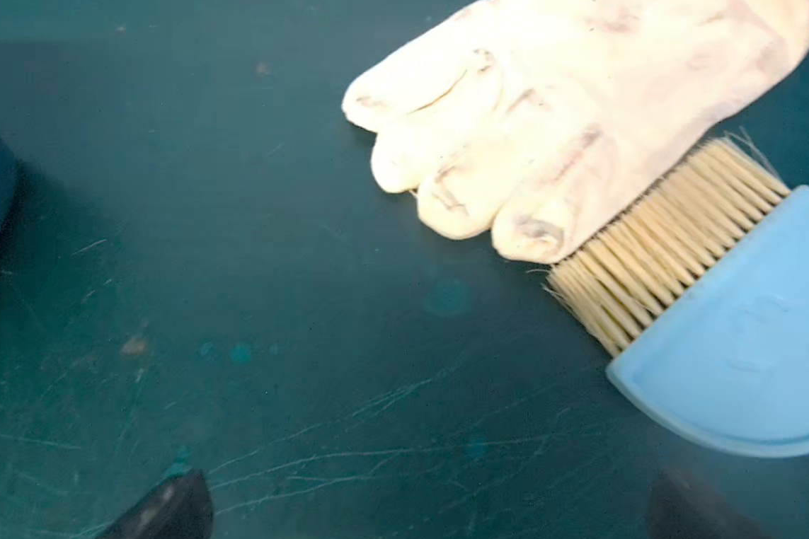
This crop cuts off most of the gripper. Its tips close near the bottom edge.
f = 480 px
Work out whether, in its camera frame, the gripper shifts up or down to point straight at the soiled cream glove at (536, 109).
[A] down
[B] up
Answer: B
How much approach distance remains between the fingertips and the soiled cream glove?
[A] 0.35 metres
[B] 0.18 metres
Answer: B
Is the soiled cream glove to the gripper's left or to its right?
[A] right
[B] left
Answer: A
